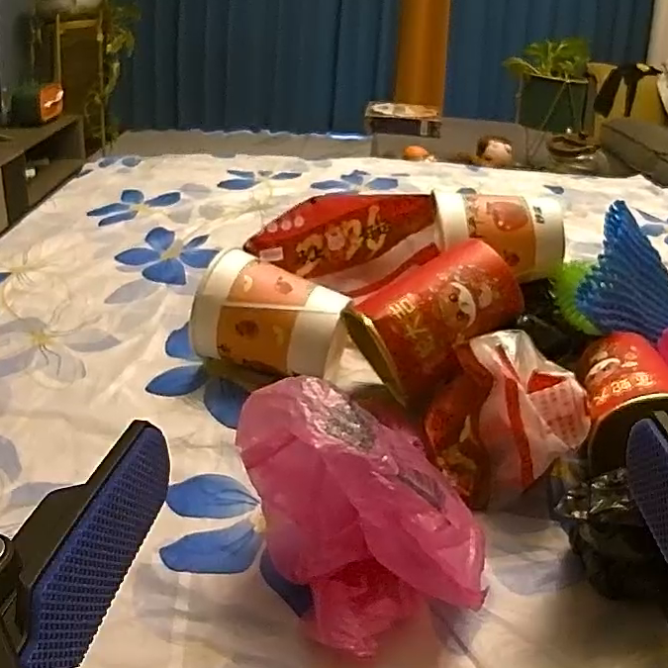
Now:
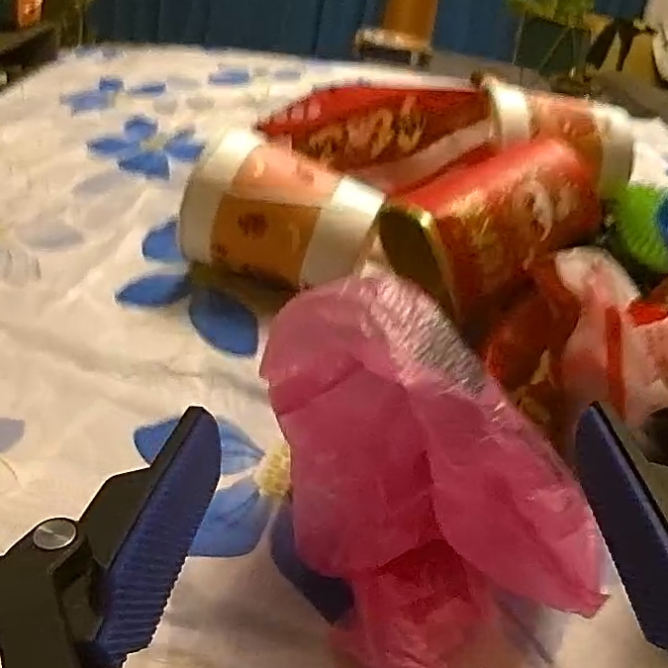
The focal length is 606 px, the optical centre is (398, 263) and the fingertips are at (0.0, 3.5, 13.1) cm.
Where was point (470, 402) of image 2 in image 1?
[361, 456]
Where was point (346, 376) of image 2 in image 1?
[288, 443]
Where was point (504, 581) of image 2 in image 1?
[413, 583]
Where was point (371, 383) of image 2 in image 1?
[303, 447]
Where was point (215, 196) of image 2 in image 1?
[216, 307]
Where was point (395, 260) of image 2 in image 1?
[361, 347]
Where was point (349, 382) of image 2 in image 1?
[290, 447]
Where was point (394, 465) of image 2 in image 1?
[328, 503]
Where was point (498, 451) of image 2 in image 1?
[385, 489]
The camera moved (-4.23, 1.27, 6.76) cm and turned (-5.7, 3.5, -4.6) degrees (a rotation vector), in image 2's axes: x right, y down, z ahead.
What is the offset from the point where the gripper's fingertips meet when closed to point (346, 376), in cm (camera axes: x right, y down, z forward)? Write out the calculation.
In image 1: (288, 443)
Lens distortion: small
Without the rotation = (288, 443) rotated by (5.7, -3.5, 4.6) degrees = (241, 370)
Disparity in x = 241 - 346 = -105 px
Pixels from centre = 241 - 398 = -157 px
Depth = (focal length * move right - pixels from centre * move ahead) / disparity = (606 * (-4.23) - (-157) * 6.76) / (-105) = (-2563.38 - (-1061.32)) / (-105) = -1502.06 / (-105) = 14.3 cm
Right of the camera = (x - centre x) * depth / focal length = (346 - 398) * 14.3 / 606 = -1.2 cm
Down from the camera = (y - centre y) * depth / focal length = (376 - 263) * 14.3 / 606 = 2.7 cm
Offset = (right, down, depth) - fingertips = (-1.2, 2.7, 14.3) - (0.0, 3.5, 13.1) = (-1.2, -0.8, 1.2) cm
Between the fingers? maybe
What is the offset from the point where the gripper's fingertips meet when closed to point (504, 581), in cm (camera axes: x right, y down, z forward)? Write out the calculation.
In image 1: (413, 583)
Lens distortion: too large to triangulate
Depth by eye: about 13.7 cm
Right of the camera: about 2.7 cm
Down from the camera: about 8.1 cm
Offset = (right, down, depth) - fingertips = (2.7, 8.1, 13.7) - (0.0, 3.5, 13.1) = (2.7, 4.6, 0.6) cm
Between the fingers? no
